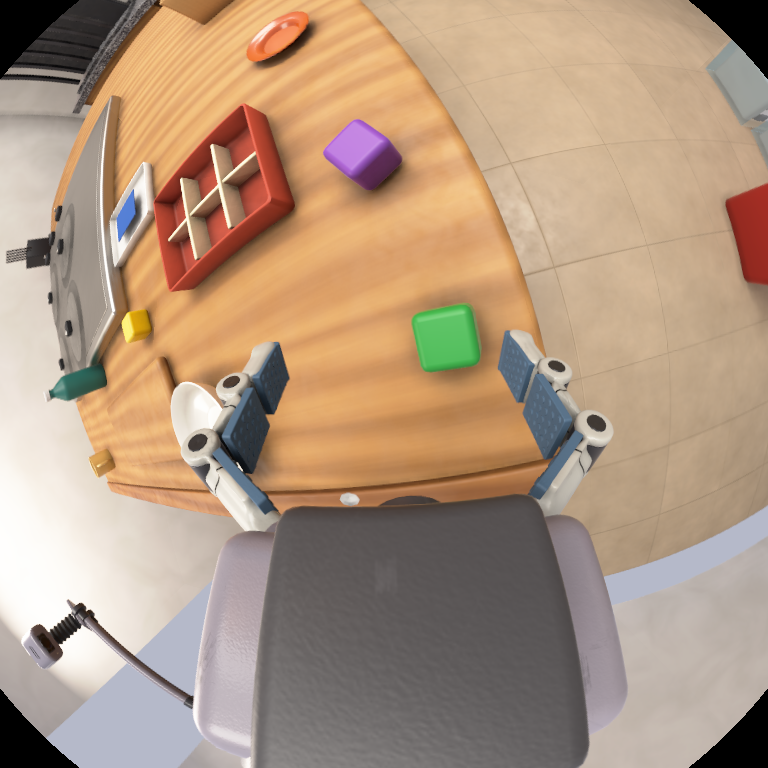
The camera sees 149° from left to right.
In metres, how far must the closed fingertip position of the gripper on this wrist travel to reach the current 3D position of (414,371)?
0.152

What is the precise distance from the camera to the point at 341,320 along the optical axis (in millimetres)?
299

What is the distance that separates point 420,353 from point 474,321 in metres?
0.049

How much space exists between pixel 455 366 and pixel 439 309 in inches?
1.80

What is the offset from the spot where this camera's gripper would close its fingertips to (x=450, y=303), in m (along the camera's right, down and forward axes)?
(0.056, -0.058, 0.119)

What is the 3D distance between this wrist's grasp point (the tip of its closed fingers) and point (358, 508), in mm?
112

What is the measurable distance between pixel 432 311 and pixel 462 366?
4.9cm

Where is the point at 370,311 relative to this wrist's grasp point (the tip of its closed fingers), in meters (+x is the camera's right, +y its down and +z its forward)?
(-0.018, -0.057, 0.147)

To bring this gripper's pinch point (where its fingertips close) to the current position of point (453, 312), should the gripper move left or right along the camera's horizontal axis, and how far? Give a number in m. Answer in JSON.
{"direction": "right", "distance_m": 0.048}

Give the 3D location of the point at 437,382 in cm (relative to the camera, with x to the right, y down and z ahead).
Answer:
(5.2, -0.1, 28.5)

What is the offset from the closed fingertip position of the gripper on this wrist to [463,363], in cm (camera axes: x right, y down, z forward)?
(5.7, -0.1, 8.2)

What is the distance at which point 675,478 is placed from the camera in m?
0.915

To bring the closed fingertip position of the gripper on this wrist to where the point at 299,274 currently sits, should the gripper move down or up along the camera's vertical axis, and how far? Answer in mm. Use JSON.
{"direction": "up", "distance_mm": 105}

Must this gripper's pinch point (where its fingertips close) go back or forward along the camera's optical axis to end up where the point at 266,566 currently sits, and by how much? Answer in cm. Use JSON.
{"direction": "back", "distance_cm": 9.7}

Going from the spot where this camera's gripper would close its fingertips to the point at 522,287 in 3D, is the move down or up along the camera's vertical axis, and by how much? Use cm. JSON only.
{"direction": "up", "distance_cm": 7.1}

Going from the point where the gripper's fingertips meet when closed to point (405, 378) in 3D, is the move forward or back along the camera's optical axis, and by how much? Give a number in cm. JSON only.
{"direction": "forward", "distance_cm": 15.6}

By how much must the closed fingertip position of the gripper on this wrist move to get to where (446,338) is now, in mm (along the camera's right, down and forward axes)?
(43, -20, 80)

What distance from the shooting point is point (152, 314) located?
0.425 m

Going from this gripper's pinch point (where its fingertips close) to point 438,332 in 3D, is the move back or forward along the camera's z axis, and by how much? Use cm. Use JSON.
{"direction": "forward", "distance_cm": 8.1}

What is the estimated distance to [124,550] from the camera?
108.7 centimetres
